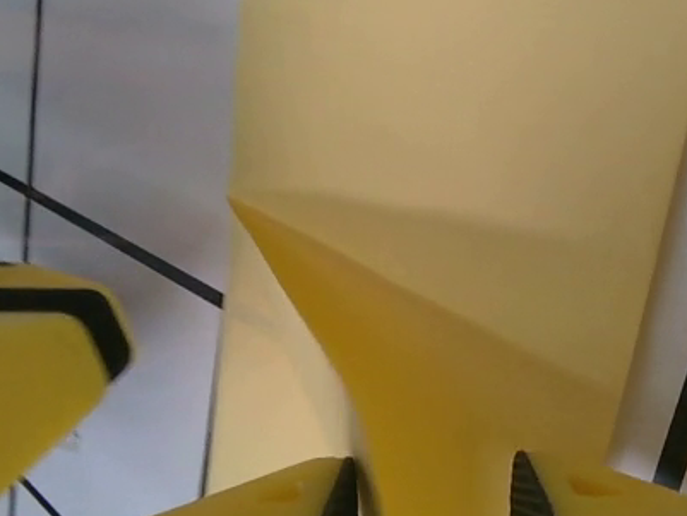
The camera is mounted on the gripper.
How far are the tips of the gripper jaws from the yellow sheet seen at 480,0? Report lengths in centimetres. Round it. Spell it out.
Eight centimetres
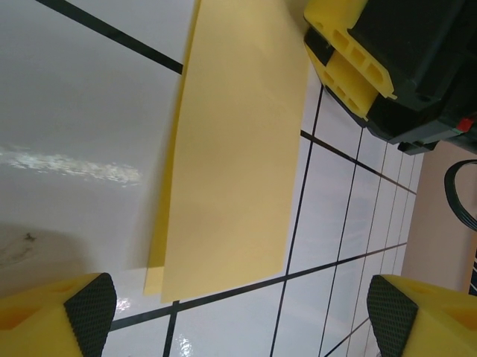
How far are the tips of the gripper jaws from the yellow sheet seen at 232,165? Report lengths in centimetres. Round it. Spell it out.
Seven centimetres
